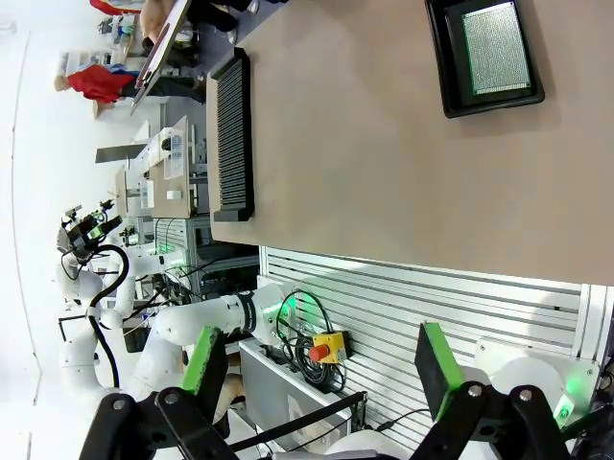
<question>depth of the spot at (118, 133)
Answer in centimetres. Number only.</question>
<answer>402.3</answer>
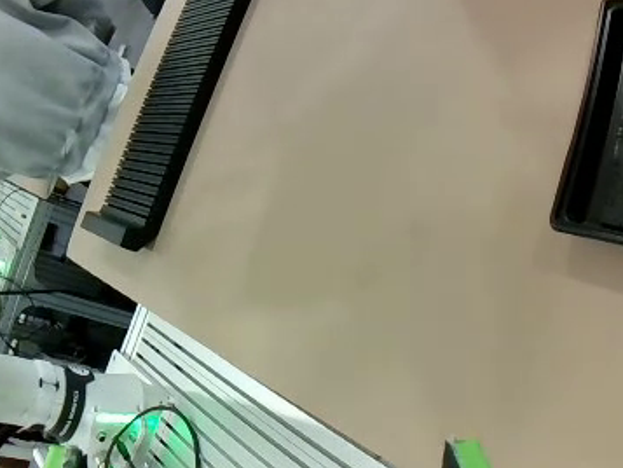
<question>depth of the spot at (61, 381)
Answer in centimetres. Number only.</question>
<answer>91.9</answer>
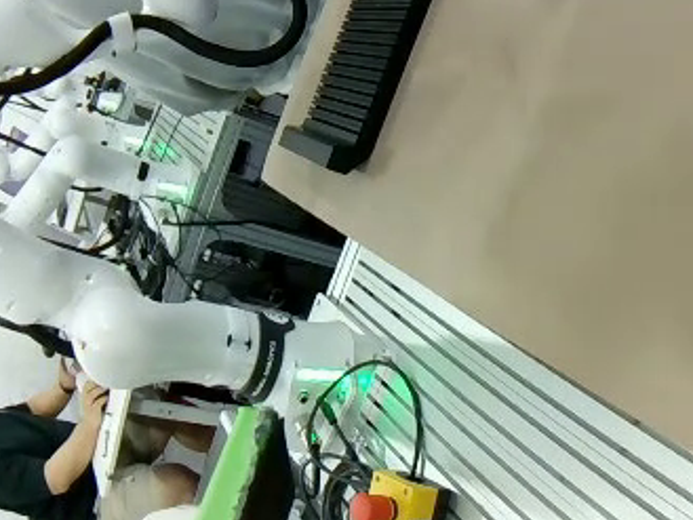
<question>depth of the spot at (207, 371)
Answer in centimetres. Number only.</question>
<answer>98.6</answer>
